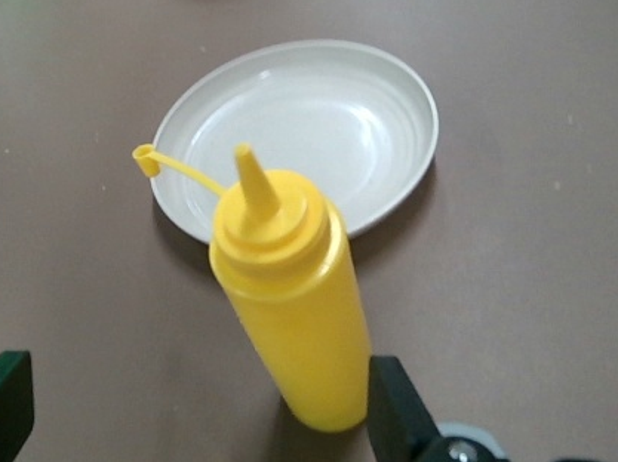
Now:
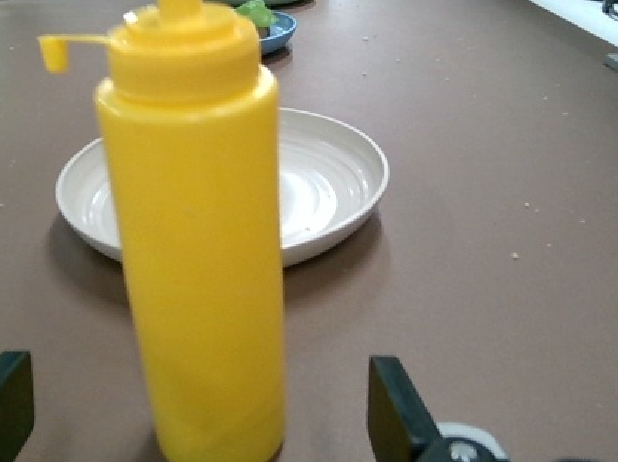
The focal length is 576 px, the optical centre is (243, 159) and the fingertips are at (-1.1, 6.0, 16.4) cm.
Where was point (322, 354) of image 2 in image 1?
[398, 312]
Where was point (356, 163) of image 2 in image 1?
[407, 101]
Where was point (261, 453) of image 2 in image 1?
[359, 419]
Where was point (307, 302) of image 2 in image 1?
[379, 260]
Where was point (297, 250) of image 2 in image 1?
[366, 228]
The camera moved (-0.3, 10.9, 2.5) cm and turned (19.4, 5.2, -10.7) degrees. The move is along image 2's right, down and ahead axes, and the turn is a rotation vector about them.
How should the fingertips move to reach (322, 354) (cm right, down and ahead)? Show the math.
Match in image 1: (398, 312)
Lens distortion: small
With the camera's turn undone = (398, 312) rotated by (-19.4, -5.2, 10.7) degrees = (309, 572)
Shift in y = 572 - 354 = 218 px
Pixels from centre = 572 - 159 = 413 px
Depth = (focal length * move down - pixels from centre * move ahead) / shift = (576 * 10.9 - 413 * 2.5) / 218 = (6278.4 - 1032.5) / 218 = 5245.9 / 218 = 24.1 cm
Right of the camera = (x - centre x) * depth / focal length = (322 - 243) * 24.1 / 576 = 3.3 cm
Down from the camera = (y - centre y) * depth / focal length = (354 - 159) * 24.1 / 576 = 8.2 cm
Offset = (right, down, depth) - fingertips = (3.3, 8.2, 24.1) - (-1.1, 6.0, 16.4) = (4.4, 2.2, 7.7) cm
Would closing now pinch that exact spot? no
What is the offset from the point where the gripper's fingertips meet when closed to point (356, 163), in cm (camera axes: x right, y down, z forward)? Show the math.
Match in image 1: (407, 101)
Lens distortion: small
With the camera's turn undone = (407, 101) rotated by (-19.4, -5.2, 10.7) degrees = (345, 324)
Shift in y = 324 - 163 = 161 px
Pixels from centre = 324 - 159 = 165 px
Depth = (focal length * move down - pixels from centre * move ahead) / shift = (576 * 10.9 - 165 * 2.5) / 161 = (6278.4 - 412.5) / 161 = 5865.9 / 161 = 36.4 cm
Right of the camera = (x - centre x) * depth / focal length = (356 - 243) * 36.4 / 576 = 7.1 cm
Down from the camera = (y - centre y) * depth / focal length = (163 - 159) * 36.4 / 576 = 0.3 cm
Offset = (right, down, depth) - fingertips = (7.1, 0.3, 36.4) - (-1.1, 6.0, 16.4) = (8.2, -5.7, 20.0) cm
Would closing now pinch that exact spot? no
